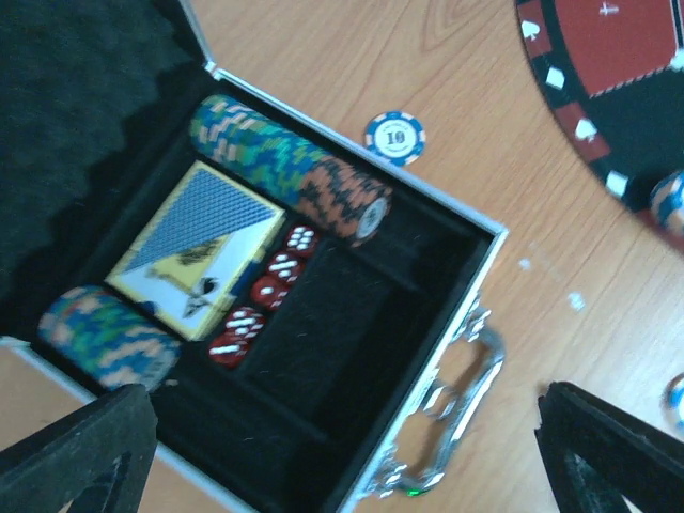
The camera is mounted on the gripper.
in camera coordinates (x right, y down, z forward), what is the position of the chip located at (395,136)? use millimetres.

(39, -82, 283)

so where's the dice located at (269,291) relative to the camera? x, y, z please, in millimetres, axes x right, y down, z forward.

(-41, 20, 248)

